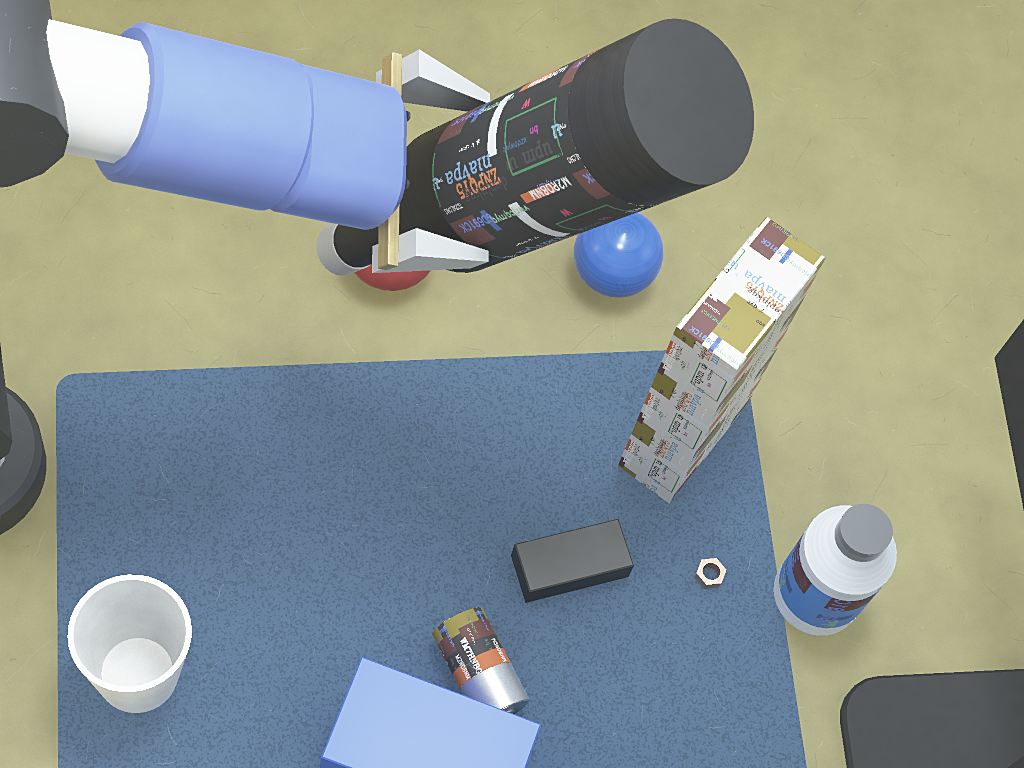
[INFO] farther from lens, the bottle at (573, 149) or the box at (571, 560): The box
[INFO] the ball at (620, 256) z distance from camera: 4 ft
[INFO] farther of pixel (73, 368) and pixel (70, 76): Pixel (73, 368)
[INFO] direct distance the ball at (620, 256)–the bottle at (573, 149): 1 ft
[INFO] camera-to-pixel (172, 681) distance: 4 ft
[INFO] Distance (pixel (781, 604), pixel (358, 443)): 1 ft
